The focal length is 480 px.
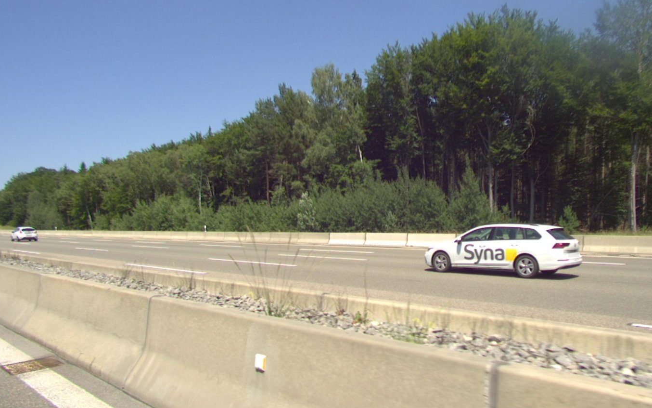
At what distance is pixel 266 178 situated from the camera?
76.3 meters

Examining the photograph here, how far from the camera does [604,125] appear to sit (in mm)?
53540

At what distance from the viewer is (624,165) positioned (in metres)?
60.4

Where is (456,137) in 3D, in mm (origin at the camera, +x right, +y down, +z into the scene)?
(17607, -8702, 63631)

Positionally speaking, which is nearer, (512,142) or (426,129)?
(512,142)

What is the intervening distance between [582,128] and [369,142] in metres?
28.7

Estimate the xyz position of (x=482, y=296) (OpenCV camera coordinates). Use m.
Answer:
(3.18, 1.81, 9.47)

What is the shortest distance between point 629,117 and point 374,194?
27310 millimetres

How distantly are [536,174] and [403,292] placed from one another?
53.0 m

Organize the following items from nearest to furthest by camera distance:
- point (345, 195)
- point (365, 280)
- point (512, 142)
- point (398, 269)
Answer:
point (365, 280) → point (398, 269) → point (512, 142) → point (345, 195)

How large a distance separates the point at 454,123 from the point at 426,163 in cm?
1180

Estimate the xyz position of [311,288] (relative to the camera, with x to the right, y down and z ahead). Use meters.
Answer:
(-0.33, 1.94, 11.34)

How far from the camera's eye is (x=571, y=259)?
11.5 meters

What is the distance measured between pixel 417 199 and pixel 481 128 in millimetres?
14168

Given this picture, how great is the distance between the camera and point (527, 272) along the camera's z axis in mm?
12327

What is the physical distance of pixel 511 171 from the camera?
59.7m

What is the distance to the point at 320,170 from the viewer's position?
7740cm

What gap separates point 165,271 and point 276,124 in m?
55.9

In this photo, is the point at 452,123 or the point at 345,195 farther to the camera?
the point at 345,195

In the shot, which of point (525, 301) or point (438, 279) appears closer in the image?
point (525, 301)

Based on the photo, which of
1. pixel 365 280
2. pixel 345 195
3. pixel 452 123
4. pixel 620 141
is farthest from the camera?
pixel 345 195

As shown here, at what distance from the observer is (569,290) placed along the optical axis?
10046 mm

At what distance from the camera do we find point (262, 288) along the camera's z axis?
11.7 metres
